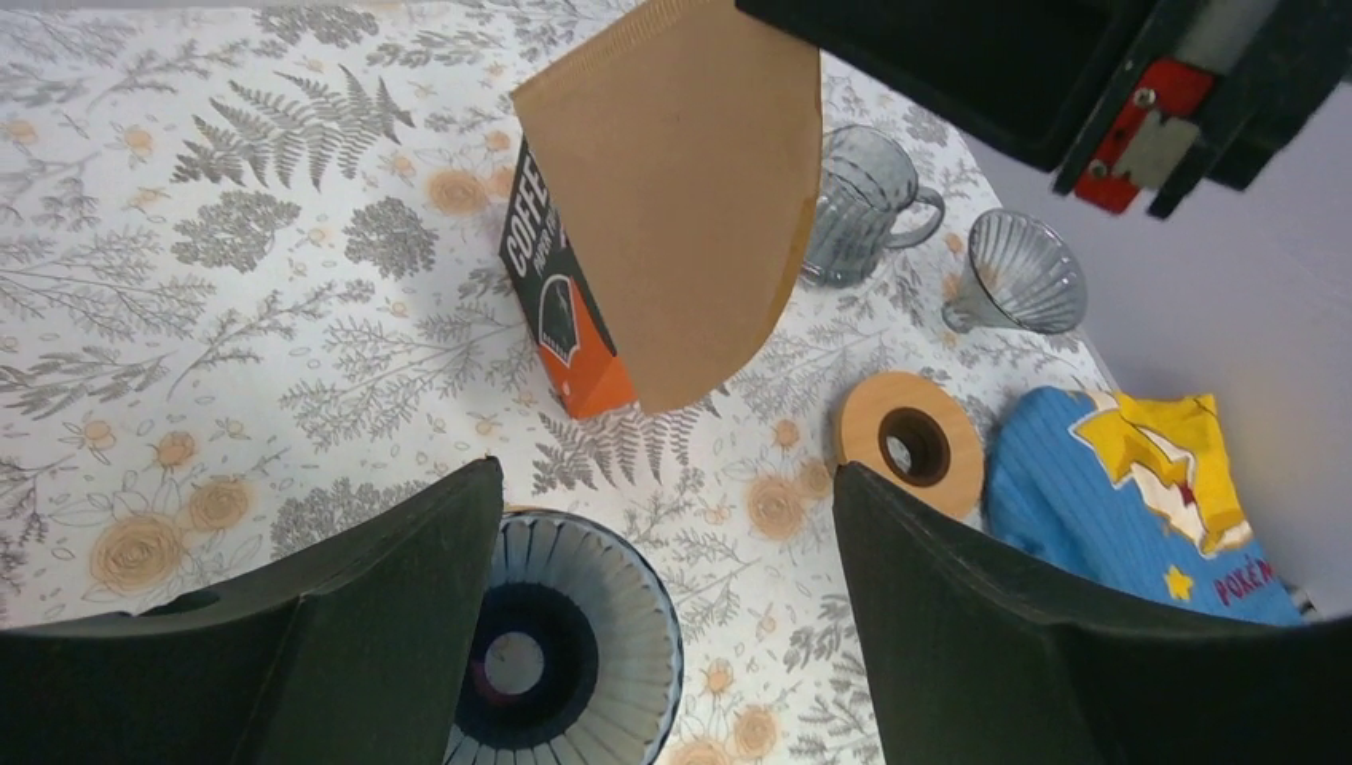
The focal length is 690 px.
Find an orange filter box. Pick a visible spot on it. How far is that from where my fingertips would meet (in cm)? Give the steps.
Where the fingertips would meet: at (669, 476), depth ≈ 14.9 cm
Orange filter box: at (560, 313), depth ≈ 40.9 cm
Forward = object depth − fingertip depth = 40.9 − 14.9 = 26.0 cm
Right of the fingertips ≈ -6.9 cm
Down from the fingertips ≈ -6.4 cm
Distance = √(forward² + right² + down²) = √(26.0² + (-6.9)² + (-6.4)²) = 27.7 cm
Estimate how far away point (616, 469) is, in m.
0.447
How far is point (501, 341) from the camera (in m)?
0.454
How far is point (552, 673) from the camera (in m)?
0.271
